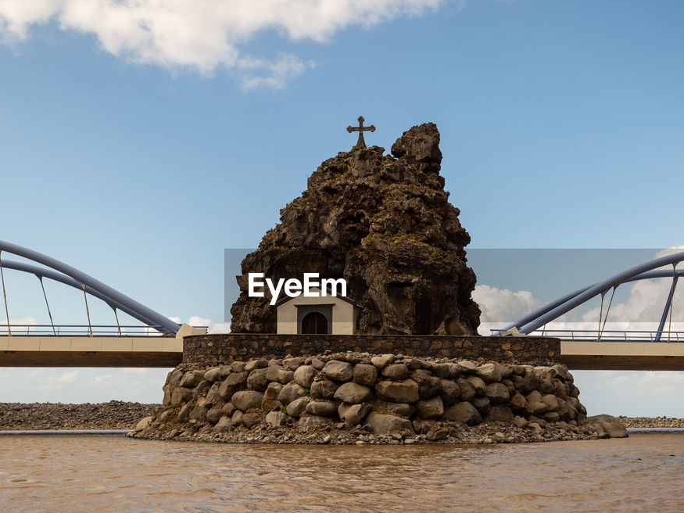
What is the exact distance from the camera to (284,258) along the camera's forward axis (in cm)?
4399

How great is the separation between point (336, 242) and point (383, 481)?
32.0 m

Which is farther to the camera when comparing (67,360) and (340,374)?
(67,360)

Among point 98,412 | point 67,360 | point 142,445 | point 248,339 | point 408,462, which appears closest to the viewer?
point 408,462

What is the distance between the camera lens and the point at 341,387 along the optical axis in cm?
2590

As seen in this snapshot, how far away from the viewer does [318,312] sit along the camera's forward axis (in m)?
36.6

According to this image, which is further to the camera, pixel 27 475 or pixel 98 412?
pixel 98 412

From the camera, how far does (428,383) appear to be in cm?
2578

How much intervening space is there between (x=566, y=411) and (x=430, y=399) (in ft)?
22.5

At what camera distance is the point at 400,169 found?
45824 millimetres

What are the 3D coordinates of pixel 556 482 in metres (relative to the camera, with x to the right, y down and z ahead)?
(3.72, 3.92, 12.04)

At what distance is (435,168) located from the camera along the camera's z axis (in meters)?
47.6

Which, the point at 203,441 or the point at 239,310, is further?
the point at 239,310

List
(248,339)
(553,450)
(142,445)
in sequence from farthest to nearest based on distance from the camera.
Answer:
(248,339) > (142,445) > (553,450)

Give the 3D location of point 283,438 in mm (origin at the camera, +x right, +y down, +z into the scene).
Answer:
(-2062, 6421, 25023)

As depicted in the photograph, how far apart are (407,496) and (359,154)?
3778cm

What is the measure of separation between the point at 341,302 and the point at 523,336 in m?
9.71

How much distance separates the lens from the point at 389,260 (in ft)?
129

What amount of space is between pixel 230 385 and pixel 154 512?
1925cm

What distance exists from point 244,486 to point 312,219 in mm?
33798

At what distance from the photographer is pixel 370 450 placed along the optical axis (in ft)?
68.9

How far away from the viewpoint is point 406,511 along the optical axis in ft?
29.6

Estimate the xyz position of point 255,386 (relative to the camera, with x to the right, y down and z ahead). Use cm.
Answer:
(-339, 511, 2792)
